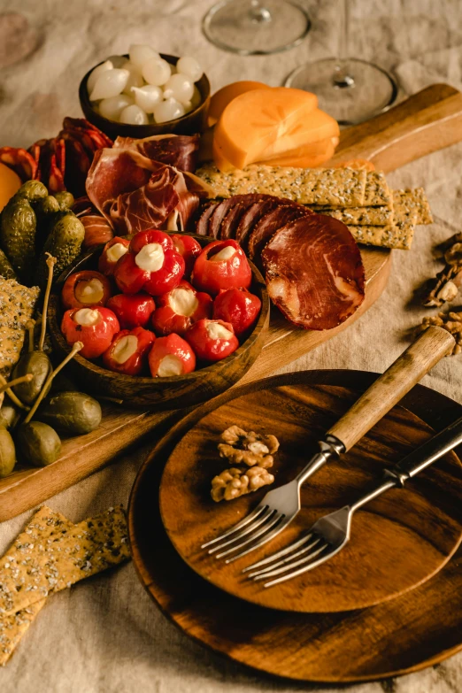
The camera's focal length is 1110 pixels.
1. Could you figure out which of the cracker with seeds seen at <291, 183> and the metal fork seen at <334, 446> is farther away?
the cracker with seeds
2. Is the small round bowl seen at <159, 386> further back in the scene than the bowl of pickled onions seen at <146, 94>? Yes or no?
no
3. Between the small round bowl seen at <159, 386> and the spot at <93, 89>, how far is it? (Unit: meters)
about 0.269 meters
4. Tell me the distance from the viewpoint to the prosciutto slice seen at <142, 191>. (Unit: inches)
about 28.3 inches
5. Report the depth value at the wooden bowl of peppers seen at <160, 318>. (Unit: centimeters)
about 62.5 centimeters
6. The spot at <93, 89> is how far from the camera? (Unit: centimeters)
about 77.0 centimeters
